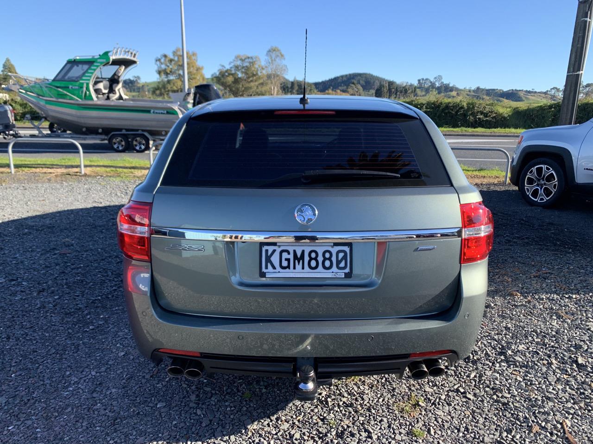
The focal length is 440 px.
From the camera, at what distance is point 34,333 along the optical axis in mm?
3355

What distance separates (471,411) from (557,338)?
1265mm

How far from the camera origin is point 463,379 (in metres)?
2.85

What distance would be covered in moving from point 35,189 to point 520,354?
8.61m

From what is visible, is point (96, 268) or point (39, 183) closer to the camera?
point (96, 268)

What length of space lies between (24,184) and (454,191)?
30.4ft

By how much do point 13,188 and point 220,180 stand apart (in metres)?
8.10

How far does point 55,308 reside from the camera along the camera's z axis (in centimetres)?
375

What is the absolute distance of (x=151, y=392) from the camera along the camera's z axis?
106 inches

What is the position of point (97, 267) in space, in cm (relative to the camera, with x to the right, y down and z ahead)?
(-209, 47, 466)

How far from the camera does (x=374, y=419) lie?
8.18ft

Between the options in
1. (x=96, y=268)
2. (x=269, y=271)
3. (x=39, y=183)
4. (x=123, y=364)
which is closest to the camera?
(x=269, y=271)

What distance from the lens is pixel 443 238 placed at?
2096mm

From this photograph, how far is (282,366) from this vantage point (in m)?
2.15

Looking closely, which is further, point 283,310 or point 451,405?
point 451,405

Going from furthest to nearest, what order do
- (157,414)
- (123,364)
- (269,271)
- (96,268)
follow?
1. (96,268)
2. (123,364)
3. (157,414)
4. (269,271)

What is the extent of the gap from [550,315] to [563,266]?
4.29 feet

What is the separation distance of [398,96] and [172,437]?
42.3 metres

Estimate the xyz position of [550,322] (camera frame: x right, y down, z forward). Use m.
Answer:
(2.04, 0.81, 3.57)

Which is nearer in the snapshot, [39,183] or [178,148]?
[178,148]

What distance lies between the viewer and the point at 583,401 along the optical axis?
2627 millimetres

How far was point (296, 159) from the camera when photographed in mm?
2238

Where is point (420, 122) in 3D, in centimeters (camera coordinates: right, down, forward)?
(68, -54, 242)
